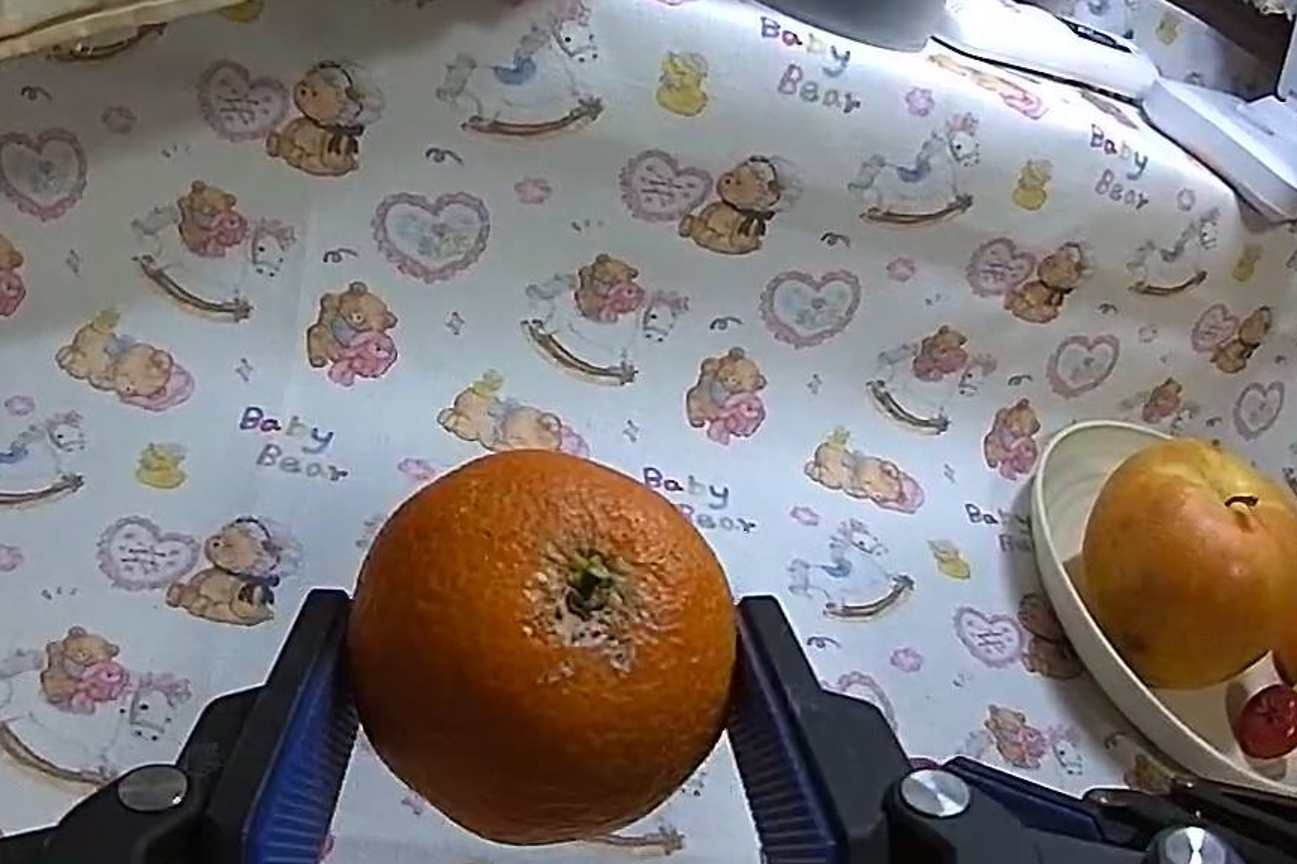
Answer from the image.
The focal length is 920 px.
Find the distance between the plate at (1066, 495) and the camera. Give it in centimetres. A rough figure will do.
I'd say 32 cm.
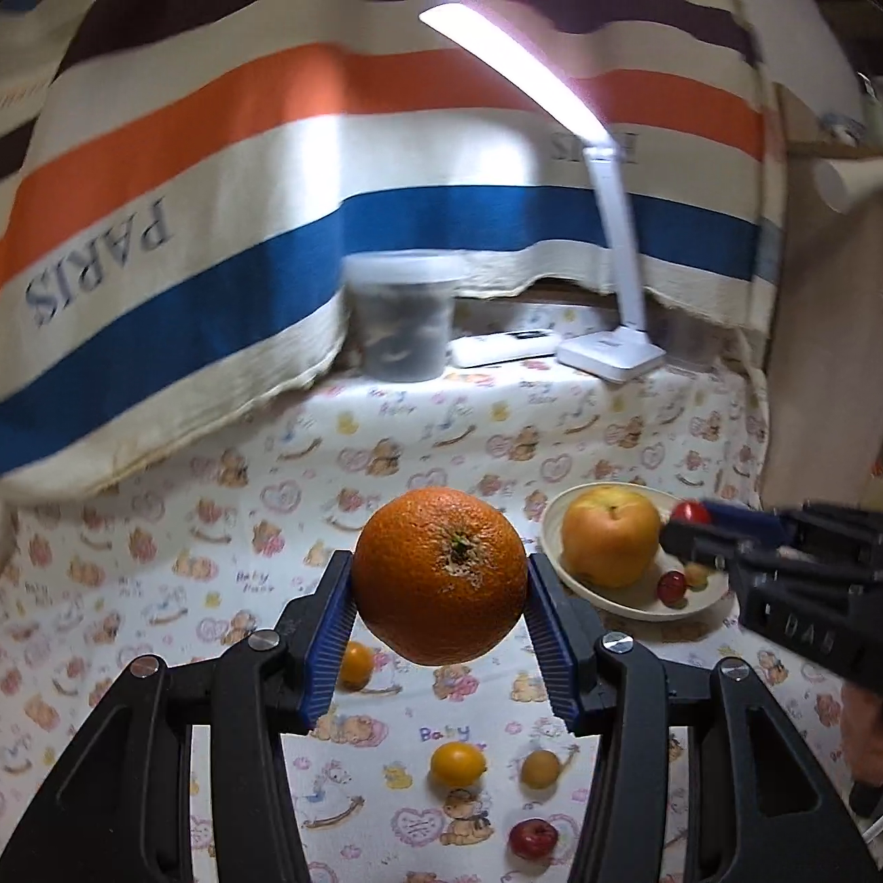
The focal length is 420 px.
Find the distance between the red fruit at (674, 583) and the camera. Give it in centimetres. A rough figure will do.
I'd say 29 cm.
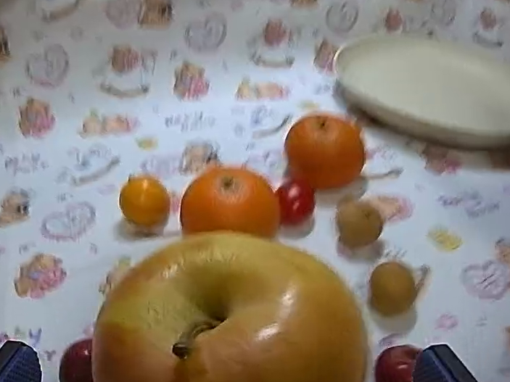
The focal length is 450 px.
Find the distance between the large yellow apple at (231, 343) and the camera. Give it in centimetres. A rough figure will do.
I'd say 10 cm.
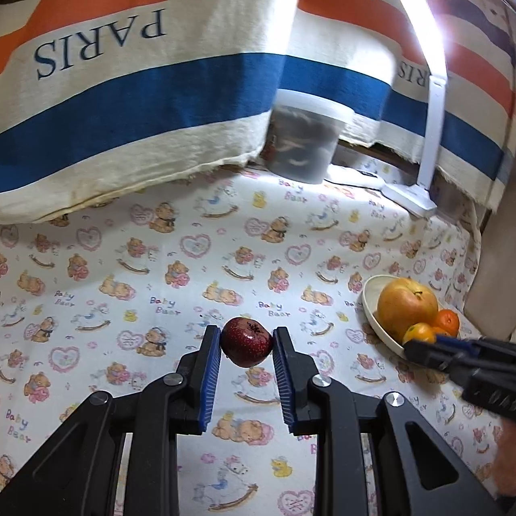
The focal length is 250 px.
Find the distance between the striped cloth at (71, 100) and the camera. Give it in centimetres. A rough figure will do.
I'd say 14 cm.
